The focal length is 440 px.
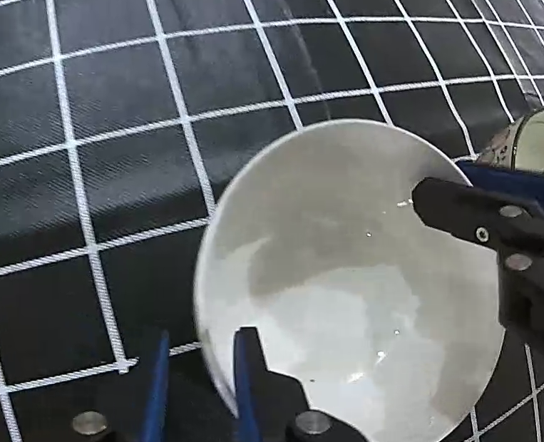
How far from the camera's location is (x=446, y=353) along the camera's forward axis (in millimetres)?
154

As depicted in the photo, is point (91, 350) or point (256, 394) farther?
point (91, 350)

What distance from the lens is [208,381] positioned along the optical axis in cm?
17.0

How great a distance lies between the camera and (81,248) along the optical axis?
168 millimetres

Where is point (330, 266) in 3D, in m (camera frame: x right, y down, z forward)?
(0.024, 0.018, 0.178)

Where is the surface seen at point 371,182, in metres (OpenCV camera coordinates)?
(0.038, -0.015, 0.163)

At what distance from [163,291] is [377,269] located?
0.089 metres

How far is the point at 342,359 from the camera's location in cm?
17.3

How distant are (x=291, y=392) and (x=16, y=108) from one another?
0.174m

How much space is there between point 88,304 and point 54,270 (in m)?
0.020

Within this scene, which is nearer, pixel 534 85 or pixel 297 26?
pixel 297 26

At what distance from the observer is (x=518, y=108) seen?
0.267 metres

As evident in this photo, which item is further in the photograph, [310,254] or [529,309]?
[310,254]

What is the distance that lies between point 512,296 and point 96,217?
156 millimetres

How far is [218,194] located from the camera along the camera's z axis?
0.191 m

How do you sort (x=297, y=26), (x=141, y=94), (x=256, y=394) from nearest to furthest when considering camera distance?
(x=256, y=394) < (x=141, y=94) < (x=297, y=26)

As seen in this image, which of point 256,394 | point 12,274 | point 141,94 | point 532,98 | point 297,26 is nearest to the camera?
point 256,394

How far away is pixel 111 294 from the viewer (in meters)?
0.167

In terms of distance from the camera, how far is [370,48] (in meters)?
0.238

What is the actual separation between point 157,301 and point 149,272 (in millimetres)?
13

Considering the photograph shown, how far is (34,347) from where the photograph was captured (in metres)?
0.153

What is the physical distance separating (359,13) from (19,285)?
0.238 meters
